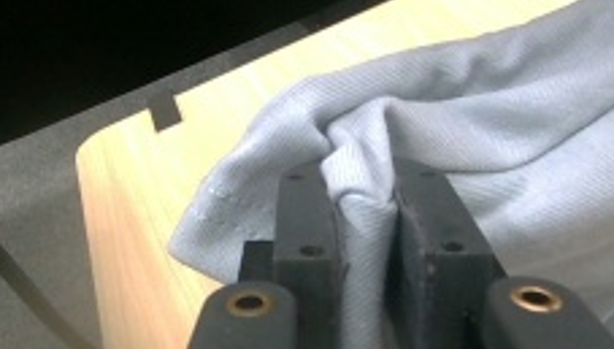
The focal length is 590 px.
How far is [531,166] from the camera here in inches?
5.22

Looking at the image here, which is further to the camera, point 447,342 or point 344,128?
point 344,128

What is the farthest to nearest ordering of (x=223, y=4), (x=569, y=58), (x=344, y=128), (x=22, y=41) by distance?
(x=223, y=4) → (x=22, y=41) → (x=569, y=58) → (x=344, y=128)

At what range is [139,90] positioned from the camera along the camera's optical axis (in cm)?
158.7

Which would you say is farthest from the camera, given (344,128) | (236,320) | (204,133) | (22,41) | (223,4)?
(223,4)

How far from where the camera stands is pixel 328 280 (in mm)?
81

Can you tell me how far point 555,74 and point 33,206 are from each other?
1571 millimetres

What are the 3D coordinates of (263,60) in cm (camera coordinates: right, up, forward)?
(-3.4, 8.8, 45.6)

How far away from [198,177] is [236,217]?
262mm

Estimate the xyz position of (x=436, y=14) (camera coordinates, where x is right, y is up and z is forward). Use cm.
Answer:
(9.8, 12.0, 44.2)

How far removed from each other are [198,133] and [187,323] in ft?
0.507

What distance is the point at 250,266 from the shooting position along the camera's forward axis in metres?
0.091

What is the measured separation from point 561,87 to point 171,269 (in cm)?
23.9

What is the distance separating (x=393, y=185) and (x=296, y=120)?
3.0 cm

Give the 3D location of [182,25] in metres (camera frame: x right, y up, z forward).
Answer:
(-0.306, 0.366, 1.441)

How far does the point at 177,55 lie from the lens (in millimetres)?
1487

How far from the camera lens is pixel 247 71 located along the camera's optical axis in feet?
1.480

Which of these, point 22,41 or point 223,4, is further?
point 223,4

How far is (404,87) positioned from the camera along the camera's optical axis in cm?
14.8

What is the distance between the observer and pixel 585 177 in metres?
0.121

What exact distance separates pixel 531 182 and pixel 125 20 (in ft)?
4.570

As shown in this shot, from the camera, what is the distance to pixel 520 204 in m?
0.122
